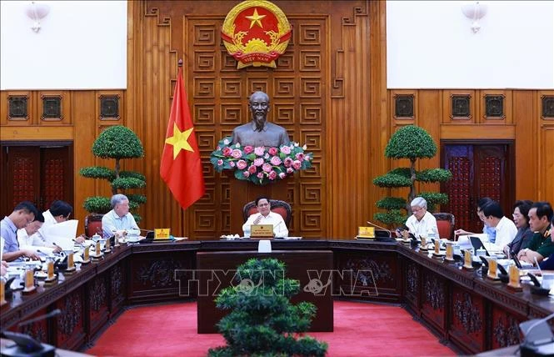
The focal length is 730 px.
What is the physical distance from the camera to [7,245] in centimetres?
531

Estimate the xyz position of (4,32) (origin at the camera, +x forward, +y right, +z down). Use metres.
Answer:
(9.43, -3.51, -1.87)

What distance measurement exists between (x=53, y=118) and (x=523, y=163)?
6.08 meters

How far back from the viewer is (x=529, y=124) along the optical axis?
942cm

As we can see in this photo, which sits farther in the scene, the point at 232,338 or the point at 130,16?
the point at 130,16

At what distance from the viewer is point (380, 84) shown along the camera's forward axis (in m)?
9.34

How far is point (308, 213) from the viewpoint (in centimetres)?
945

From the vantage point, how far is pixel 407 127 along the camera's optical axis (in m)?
8.56

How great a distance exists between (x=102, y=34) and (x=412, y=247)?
204 inches

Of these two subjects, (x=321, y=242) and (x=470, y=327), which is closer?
(x=470, y=327)

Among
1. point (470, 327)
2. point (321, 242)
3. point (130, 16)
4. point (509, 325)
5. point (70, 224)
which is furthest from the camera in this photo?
point (130, 16)

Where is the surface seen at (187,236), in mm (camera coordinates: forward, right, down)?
(9422, -1158, 745)

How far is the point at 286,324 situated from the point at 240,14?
6.13m

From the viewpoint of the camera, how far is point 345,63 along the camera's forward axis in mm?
9438

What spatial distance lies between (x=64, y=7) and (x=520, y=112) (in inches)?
237

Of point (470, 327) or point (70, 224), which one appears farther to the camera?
point (70, 224)

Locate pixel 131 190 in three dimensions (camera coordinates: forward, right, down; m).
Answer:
(9.36, -1.86, 0.15)

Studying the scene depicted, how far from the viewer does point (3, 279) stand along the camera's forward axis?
12.4ft

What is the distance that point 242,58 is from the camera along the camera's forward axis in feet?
30.6

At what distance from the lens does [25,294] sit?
3.80 m

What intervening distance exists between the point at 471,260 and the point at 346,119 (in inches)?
190

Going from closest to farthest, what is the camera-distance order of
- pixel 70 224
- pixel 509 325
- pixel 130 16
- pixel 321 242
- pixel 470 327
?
pixel 509 325
pixel 470 327
pixel 70 224
pixel 321 242
pixel 130 16

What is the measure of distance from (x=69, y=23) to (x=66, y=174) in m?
1.95
